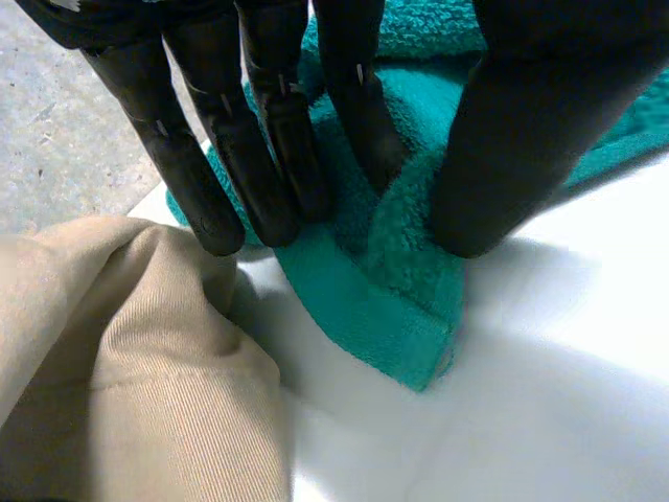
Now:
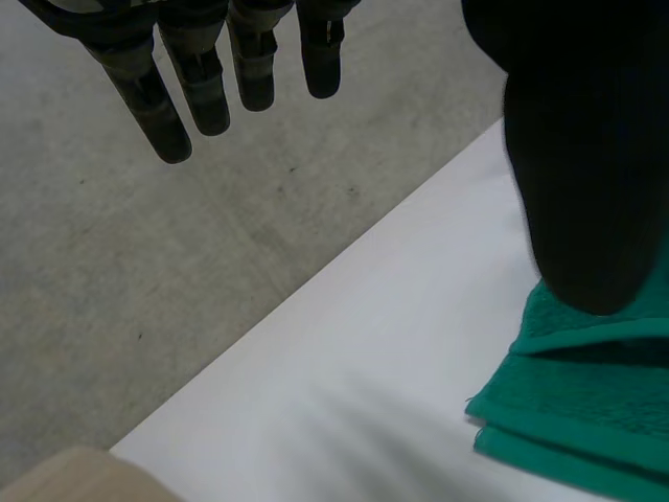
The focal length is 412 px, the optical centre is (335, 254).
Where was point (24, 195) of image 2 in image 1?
out of view
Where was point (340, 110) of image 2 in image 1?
out of view
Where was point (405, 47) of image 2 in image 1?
out of view
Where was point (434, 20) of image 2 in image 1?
out of view
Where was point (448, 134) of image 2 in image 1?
out of view
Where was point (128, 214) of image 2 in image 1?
out of view
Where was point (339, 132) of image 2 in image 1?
out of view
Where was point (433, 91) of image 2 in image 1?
out of view
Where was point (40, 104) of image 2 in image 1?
out of view
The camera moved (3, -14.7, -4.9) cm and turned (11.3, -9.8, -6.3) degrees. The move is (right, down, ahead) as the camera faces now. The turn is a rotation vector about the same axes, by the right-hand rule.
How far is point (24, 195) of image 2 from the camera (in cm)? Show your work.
Match in image 1: out of view, so can't triangulate
Depth ≈ 53.0 cm
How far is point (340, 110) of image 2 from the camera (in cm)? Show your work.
Match in image 1: out of view, so can't triangulate
Depth ≈ 73.8 cm
